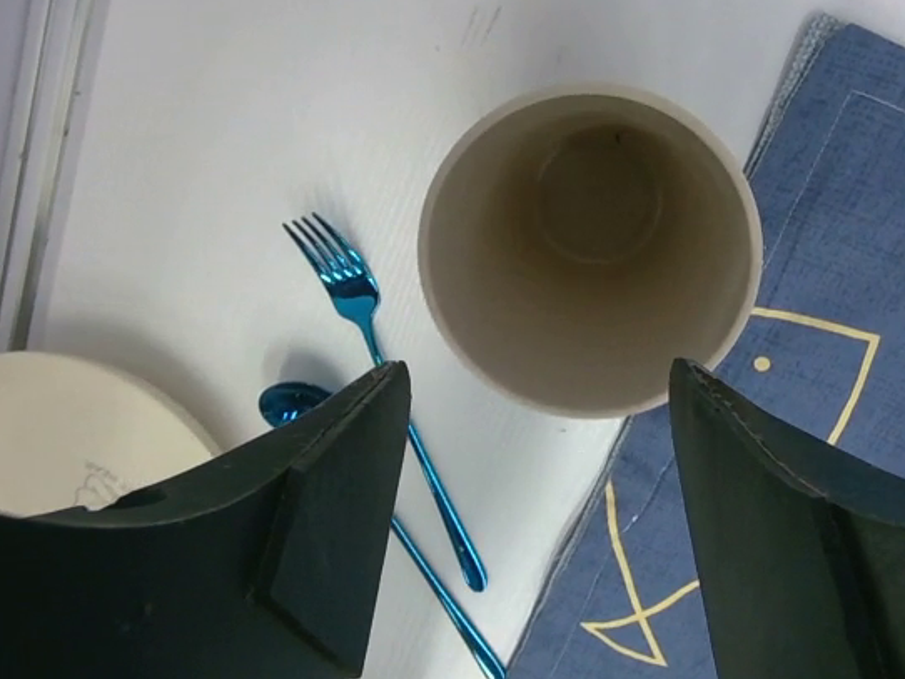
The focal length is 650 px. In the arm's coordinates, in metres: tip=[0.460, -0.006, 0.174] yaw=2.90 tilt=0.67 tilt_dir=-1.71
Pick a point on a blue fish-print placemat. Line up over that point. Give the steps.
Blue fish-print placemat: pixel (900, 334)
Going straight down, the gripper lands at: (562, 288)
Error right in the image ≈ 0.144 m
Error up in the image ≈ -0.027 m
Image right, in the arm's axes = (cos(yaw), sin(yaw)) = (cos(2.90), sin(2.90)) = (-0.971, 0.239)
Image up, in the arm's axes = (-sin(yaw), cos(yaw)) = (-0.239, -0.971)
Move = error right · image right + error up · image up = 0.144 · (-0.971, 0.239) + (-0.027) · (-0.239, -0.971) = (-0.133, 0.061) m
Goal = tip + move = (0.460, -0.006) + (-0.133, 0.061) = (0.327, 0.055) m
Distance to move = √((-0.133)² + 0.061²) = 0.146 m
Lined up before moving (within 0.02 m)? 0.146 ≥ 0.02, so no
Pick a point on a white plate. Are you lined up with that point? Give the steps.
White plate: pixel (84, 434)
Going straight down, the gripper lands at: (562, 288)
Error right in the image ≈ -0.267 m
Error up in the image ≈ -0.097 m
Image right, in the arm's axes = (cos(yaw), sin(yaw)) = (cos(2.90), sin(2.90)) = (-0.971, 0.239)
Image up, in the arm's axes = (-sin(yaw), cos(yaw)) = (-0.239, -0.971)
Move = error right · image right + error up · image up = -0.267 · (-0.971, 0.239) + (-0.097) · (-0.239, -0.971) = (0.282, 0.030) m
Goal = tip + move = (0.460, -0.006) + (0.282, 0.030) = (0.742, 0.024) m
Distance to move = √(0.282² + 0.030²) = 0.284 m
Lined up (within 0.02 m)? 0.284 ≥ 0.02, so no
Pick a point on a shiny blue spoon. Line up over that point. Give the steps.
Shiny blue spoon: pixel (284, 401)
Going straight down, the gripper lands at: (562, 288)
Error right in the image ≈ -0.132 m
Error up in the image ≈ -0.061 m
Image right, in the arm's axes = (cos(yaw), sin(yaw)) = (cos(2.90), sin(2.90)) = (-0.971, 0.239)
Image up, in the arm's axes = (-sin(yaw), cos(yaw)) = (-0.239, -0.971)
Move = error right · image right + error up · image up = -0.132 · (-0.971, 0.239) + (-0.061) · (-0.239, -0.971) = (0.143, 0.028) m
Goal = tip + move = (0.460, -0.006) + (0.143, 0.028) = (0.603, 0.022) m
Distance to move = √(0.143² + 0.028²) = 0.146 m
Lined up before moving (within 0.02 m)? 0.146 ≥ 0.02, so no
